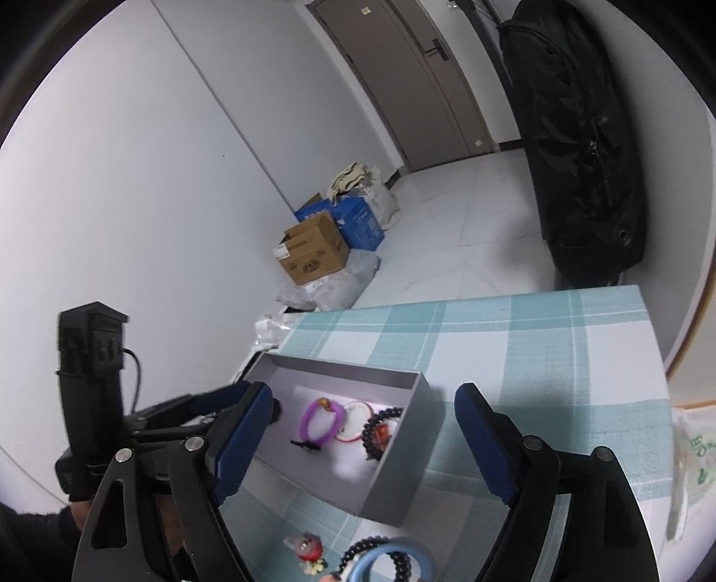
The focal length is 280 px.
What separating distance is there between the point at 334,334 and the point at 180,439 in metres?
0.245

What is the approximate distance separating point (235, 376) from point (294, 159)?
1172 mm

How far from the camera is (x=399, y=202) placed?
1851mm

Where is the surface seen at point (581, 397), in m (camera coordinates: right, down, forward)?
(0.154, 0.062, 0.145)

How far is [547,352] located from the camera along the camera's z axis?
18.8 cm

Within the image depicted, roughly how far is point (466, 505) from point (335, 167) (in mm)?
1855

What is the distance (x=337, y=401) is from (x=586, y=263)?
380 mm

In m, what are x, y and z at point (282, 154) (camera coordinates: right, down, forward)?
(-0.447, -0.850, 1.275)

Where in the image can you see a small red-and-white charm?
[307,549]

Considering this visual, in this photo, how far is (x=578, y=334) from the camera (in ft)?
0.588

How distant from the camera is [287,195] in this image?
4.333 ft

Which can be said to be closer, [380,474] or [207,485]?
[207,485]

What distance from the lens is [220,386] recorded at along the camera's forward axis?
1.009 meters

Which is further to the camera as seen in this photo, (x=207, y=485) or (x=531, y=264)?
(x=531, y=264)

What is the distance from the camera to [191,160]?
34.21 inches

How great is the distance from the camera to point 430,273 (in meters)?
1.084

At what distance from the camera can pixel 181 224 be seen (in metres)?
0.873

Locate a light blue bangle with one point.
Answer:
(389, 560)
